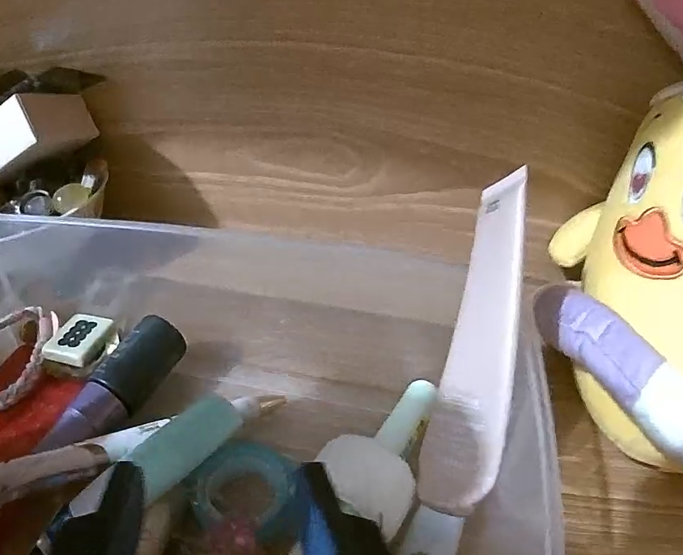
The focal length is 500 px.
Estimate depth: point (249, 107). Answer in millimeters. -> 285 mm
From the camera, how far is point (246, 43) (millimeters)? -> 262 mm
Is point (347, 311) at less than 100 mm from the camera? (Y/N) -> N
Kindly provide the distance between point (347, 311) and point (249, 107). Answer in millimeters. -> 147 mm
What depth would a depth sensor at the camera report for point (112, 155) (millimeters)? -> 308 mm
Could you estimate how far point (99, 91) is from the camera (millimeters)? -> 282 mm
